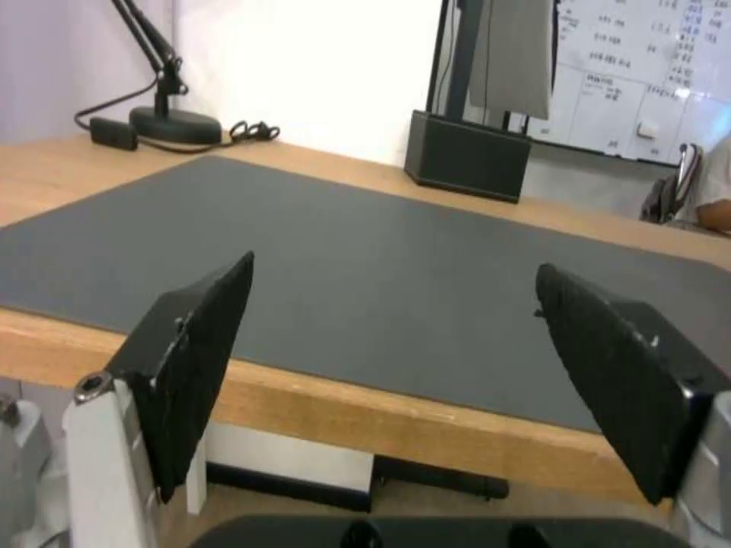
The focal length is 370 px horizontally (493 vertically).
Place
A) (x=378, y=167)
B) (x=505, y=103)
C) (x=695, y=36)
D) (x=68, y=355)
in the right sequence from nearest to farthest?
1. (x=68, y=355)
2. (x=378, y=167)
3. (x=505, y=103)
4. (x=695, y=36)

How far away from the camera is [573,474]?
0.734 feet

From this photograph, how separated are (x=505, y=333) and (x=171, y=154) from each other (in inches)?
20.09

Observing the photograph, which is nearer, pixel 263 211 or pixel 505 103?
pixel 263 211

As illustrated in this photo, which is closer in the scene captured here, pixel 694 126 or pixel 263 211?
pixel 263 211

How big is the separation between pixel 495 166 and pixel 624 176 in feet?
9.473

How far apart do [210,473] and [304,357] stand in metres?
1.048

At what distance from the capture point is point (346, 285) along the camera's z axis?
0.300 metres

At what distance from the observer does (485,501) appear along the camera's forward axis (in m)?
1.168

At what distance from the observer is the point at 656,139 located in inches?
105.43

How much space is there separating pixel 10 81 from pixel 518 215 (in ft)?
3.554

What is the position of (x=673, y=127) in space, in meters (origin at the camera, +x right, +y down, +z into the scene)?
(2.232, -0.810, 2.652)

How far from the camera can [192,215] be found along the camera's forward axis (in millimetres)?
362

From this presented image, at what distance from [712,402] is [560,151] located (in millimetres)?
3261

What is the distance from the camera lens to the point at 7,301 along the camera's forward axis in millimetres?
209

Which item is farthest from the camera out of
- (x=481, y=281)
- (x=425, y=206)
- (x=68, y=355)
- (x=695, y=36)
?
(x=695, y=36)

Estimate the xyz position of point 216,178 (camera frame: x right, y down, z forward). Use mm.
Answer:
(-190, -94, 471)

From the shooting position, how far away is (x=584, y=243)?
54.5 cm

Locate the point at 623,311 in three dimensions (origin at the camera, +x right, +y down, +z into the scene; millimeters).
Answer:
(65, 7, 93)

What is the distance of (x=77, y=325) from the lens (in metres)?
0.208

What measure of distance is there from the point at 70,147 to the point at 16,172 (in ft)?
0.405

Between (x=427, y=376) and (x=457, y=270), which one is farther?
(x=457, y=270)

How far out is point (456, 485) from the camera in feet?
3.846
